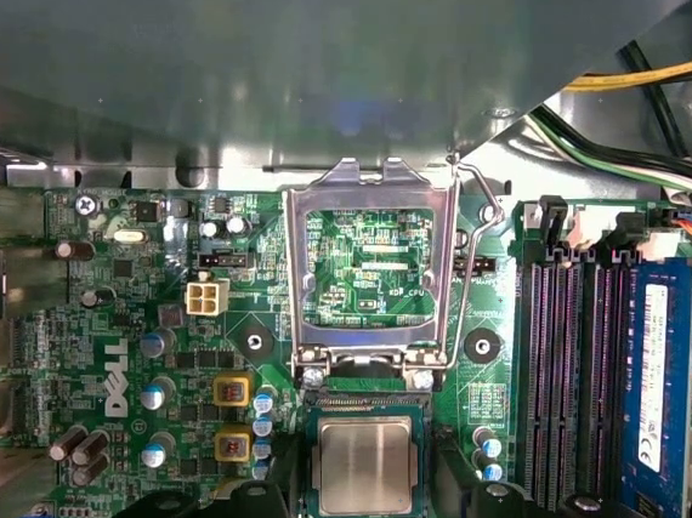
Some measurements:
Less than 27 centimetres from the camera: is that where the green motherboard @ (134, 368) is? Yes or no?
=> yes
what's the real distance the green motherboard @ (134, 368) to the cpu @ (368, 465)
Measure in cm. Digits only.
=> 8.3
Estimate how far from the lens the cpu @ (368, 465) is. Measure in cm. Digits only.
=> 15.2
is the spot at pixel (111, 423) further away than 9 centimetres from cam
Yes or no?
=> yes
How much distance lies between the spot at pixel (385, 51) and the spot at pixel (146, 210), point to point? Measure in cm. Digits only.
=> 11.7
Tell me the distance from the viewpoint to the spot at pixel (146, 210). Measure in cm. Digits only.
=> 15.6
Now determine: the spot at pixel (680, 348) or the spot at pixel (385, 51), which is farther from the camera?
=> spot at pixel (680, 348)
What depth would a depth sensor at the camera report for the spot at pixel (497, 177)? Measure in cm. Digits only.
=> 16.6
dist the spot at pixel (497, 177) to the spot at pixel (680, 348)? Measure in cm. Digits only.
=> 7.5
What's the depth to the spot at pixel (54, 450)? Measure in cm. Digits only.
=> 14.6
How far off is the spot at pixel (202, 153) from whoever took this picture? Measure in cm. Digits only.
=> 13.8
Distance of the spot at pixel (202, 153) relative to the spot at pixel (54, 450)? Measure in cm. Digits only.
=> 10.3
